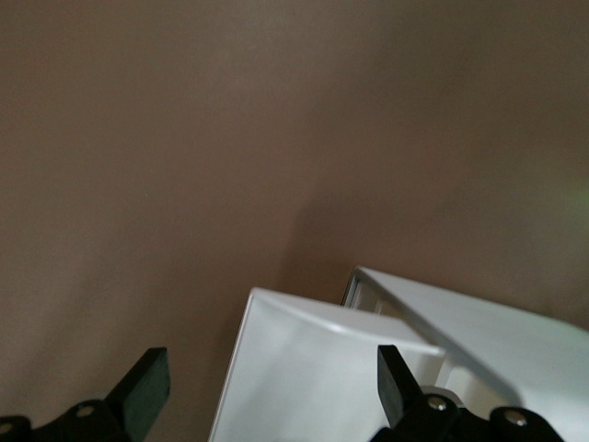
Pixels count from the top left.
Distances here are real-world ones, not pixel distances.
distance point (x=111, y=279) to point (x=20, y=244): 0.103 metres.
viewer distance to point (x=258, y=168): 0.428 metres.
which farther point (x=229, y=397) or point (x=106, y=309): Point (x=106, y=309).
